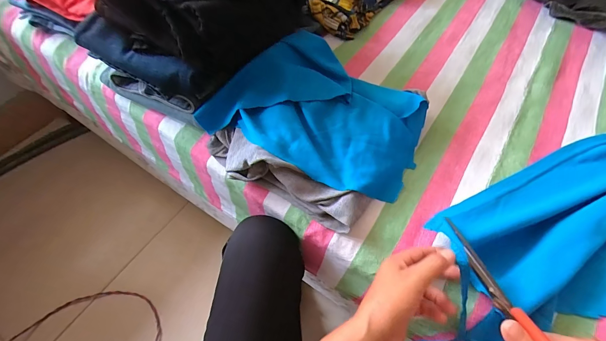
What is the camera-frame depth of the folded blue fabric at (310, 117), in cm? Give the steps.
Edge pixels: (225, 84), (415, 167)
Physical size parallel to the image plane: about 30.0 cm
Size in pixels = sqrt((415 - 225)^2 + (167 - 84)^2) = 207 px
Focal length: about 290 px
Depth = focal length * physical size / size in pixels = 290 * 30.0 / 207 = 42.0 cm
